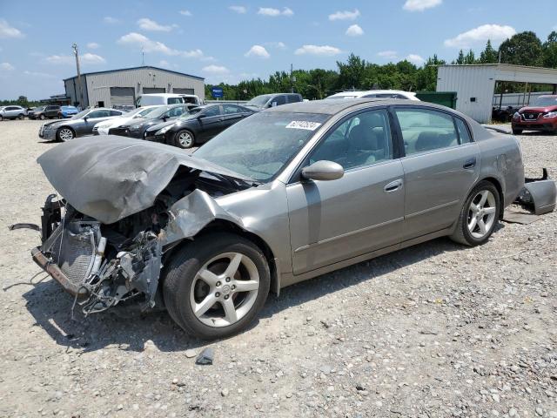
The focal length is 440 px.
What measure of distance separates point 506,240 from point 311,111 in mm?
2786

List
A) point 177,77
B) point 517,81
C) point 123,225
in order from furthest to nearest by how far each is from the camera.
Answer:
point 177,77 > point 517,81 > point 123,225

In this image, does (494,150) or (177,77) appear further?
(177,77)

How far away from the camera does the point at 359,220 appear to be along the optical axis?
146 inches

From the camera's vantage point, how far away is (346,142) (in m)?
3.83

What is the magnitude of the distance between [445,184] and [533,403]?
2.25 metres

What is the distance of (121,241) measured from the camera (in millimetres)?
3266

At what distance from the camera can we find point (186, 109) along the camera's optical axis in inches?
704

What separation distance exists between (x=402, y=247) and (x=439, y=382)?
5.53ft

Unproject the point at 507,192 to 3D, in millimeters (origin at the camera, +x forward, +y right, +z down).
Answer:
(5000, 2585, -191)

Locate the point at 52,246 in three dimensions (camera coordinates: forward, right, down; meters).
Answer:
(3.57, -1.82, 0.30)

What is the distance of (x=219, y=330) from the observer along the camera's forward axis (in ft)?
10.4

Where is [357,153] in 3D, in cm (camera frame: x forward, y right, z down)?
(386, 69, -48)

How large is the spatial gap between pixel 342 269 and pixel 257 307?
4.39ft

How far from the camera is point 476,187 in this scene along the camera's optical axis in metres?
4.64

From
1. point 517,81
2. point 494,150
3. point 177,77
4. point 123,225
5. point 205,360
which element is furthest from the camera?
point 177,77

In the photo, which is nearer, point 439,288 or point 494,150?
point 439,288

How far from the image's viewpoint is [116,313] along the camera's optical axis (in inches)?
122

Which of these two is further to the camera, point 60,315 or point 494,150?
point 494,150

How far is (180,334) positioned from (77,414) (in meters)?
0.91

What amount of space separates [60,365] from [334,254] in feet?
7.06

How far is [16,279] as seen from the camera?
4.30m

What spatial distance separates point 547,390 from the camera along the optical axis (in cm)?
259
